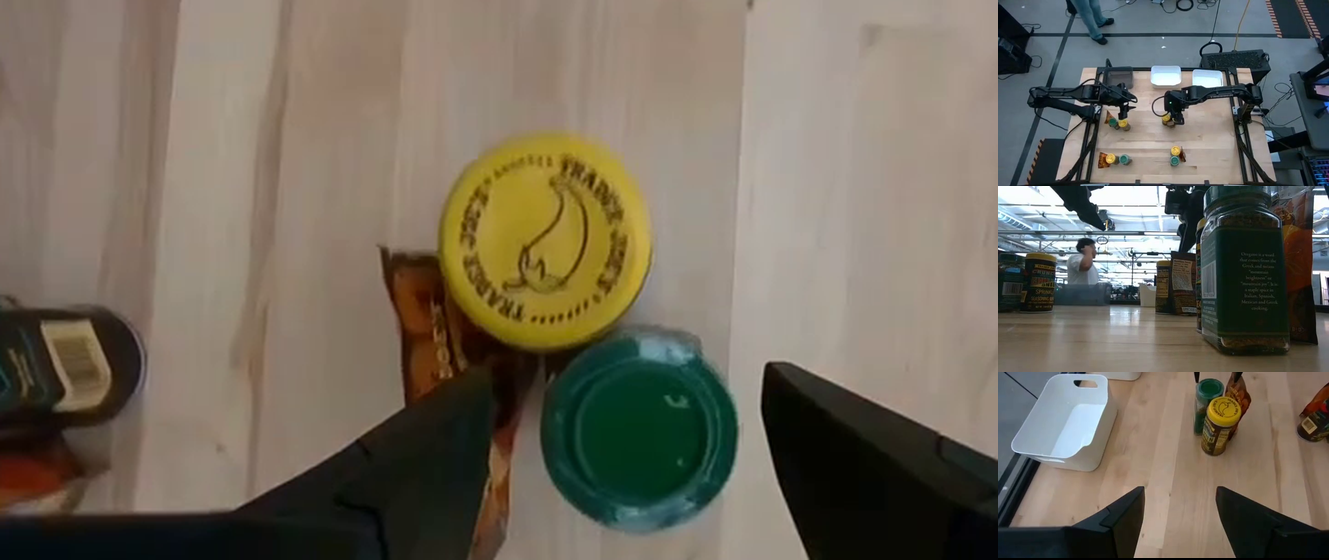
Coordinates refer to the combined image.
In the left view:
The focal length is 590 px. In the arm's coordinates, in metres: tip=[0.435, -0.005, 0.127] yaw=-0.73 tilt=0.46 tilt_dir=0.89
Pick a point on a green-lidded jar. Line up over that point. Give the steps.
Green-lidded jar: pixel (638, 428)
Where the gripper would land: (618, 379)
Error right in the picture ~ 0.004 m
Error up in the picture ~ -0.011 m
Picture right, in the arm's axes = (cos(yaw), sin(yaw)) = (cos(-0.73), sin(-0.73)) = (0.745, -0.667)
Picture up, in the arm's axes = (-sin(yaw), cos(yaw)) = (0.667, 0.745)
Move = error right * picture right + error up * picture up = 0.004 * (0.745, -0.667) + (-0.011) * (0.667, 0.745) = (-0.004, -0.011) m
Target = tip + move = (0.435, -0.005) + (-0.004, -0.011) = (0.431, -0.016) m
Length of the move = sqrt((-0.004)**2 + (-0.011)**2) = 0.012 m
Lined up before the move (within 0.02 m)? 0.012 < 0.02, so yes
